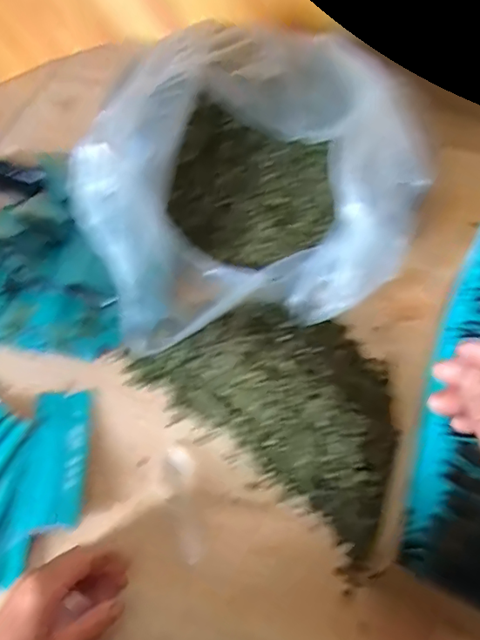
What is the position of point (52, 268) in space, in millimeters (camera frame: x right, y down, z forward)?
(-195, -54, 544)

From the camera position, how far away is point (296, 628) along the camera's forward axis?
0.425m

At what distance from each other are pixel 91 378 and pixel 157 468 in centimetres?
11.8

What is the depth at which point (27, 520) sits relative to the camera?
446mm

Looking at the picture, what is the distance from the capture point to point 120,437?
1.657ft

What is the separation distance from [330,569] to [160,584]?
0.144m

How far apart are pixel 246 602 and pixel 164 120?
1.526 feet

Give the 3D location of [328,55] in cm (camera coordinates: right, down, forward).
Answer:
(10.5, -31.2, 61.6)

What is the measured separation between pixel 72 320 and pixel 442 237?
45.3 cm

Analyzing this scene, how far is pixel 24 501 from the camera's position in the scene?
454 mm

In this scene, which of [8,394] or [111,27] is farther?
[111,27]

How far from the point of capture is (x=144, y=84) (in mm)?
539

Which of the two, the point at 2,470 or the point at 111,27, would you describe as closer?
the point at 2,470

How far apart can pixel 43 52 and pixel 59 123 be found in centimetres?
26.5

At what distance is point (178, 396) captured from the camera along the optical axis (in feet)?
1.740

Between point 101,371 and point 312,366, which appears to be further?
point 101,371

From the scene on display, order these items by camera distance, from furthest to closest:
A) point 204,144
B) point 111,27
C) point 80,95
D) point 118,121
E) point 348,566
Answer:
point 111,27
point 80,95
point 204,144
point 118,121
point 348,566

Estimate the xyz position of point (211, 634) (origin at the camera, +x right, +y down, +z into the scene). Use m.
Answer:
(-0.023, 0.253, 0.424)

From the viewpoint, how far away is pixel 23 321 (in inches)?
21.38

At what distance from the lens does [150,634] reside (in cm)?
42.1

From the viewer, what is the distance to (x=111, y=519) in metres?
0.462

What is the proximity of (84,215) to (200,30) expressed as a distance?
0.305 meters

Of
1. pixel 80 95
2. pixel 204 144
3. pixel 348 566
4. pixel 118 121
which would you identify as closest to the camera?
pixel 348 566
